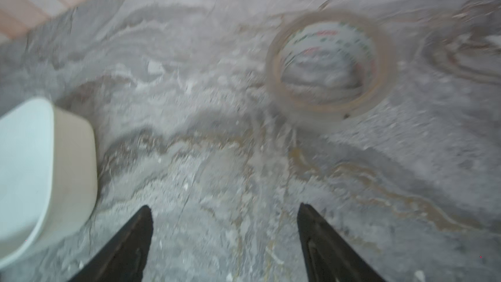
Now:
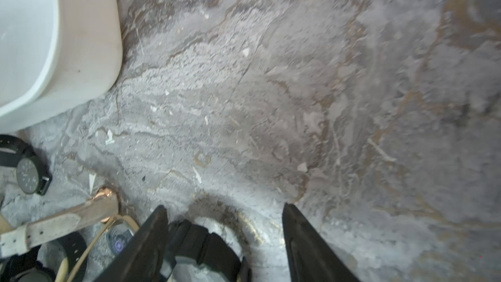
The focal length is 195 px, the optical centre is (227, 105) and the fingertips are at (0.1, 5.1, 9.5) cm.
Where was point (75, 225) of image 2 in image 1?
out of view
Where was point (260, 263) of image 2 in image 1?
out of view
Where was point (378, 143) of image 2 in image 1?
[272, 250]
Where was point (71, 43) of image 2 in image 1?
[58, 202]
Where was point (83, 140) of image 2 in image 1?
[56, 276]
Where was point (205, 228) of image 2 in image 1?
out of view
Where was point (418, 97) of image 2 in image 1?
[287, 214]
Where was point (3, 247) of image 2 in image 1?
out of view
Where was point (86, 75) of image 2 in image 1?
[65, 221]
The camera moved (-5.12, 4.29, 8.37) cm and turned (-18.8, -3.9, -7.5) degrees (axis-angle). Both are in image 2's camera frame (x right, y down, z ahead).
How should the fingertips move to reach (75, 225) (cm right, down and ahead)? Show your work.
Match in image 1: out of view, so can't triangulate
Depth ~ 15.3 cm
Right of the camera ~ -12.0 cm
Down from the camera ~ 8.8 cm
Offset = (right, down, depth) - fingertips = (-12.0, 8.8, 15.3) - (0.1, 5.1, 9.5) = (-12.1, 3.7, 5.8) cm
Between the fingers? no
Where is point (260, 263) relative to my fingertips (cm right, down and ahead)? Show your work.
Match in image 1: out of view, so can't triangulate
Depth ~ 13.9 cm
Right of the camera ~ 2.4 cm
Down from the camera ~ 10.5 cm
Offset = (right, down, depth) - fingertips = (2.4, 10.5, 13.9) - (0.1, 5.1, 9.5) = (2.3, 5.4, 4.4) cm
Between the fingers? no
